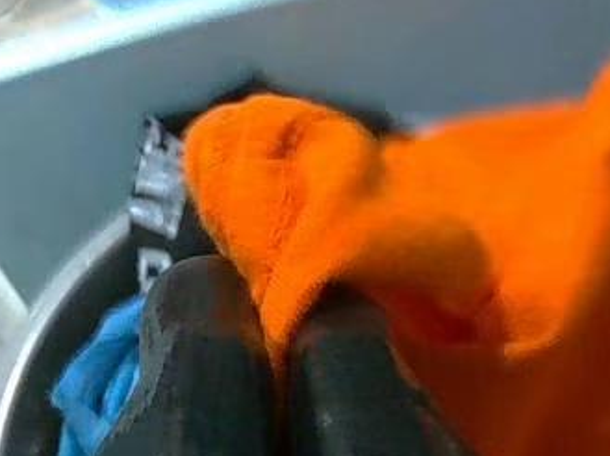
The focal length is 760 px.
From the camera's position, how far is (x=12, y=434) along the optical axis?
27.5 cm

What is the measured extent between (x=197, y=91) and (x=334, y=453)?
32.6cm

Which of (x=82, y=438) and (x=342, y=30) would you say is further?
(x=342, y=30)

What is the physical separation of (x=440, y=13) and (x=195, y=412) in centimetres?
36.7

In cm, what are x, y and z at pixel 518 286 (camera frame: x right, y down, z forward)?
(2.9, 0.8, 11.0)

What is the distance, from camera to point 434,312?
0.329 ft

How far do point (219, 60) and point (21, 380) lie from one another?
0.18 m

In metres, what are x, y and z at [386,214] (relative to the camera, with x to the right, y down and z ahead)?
(0.009, -0.002, 0.090)

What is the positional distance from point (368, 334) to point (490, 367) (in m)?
0.04

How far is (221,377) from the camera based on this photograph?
6.7 centimetres

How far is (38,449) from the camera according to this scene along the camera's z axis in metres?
0.28

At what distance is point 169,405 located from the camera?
0.06 meters

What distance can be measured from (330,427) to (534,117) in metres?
0.11

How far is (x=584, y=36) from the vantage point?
44.2 cm

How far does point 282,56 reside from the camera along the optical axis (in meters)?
0.38

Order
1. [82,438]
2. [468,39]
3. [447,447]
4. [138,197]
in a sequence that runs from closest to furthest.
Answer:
1. [447,447]
2. [82,438]
3. [138,197]
4. [468,39]

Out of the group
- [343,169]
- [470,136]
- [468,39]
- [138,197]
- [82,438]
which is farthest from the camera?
[468,39]

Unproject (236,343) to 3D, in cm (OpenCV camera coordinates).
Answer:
(-0.6, 1.1, 7.0)

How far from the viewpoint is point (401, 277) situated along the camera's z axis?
0.09m

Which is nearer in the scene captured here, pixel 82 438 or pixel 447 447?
pixel 447 447

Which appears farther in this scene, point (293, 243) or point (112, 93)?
point (112, 93)

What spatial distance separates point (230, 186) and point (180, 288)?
15 mm

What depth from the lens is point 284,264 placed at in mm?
80
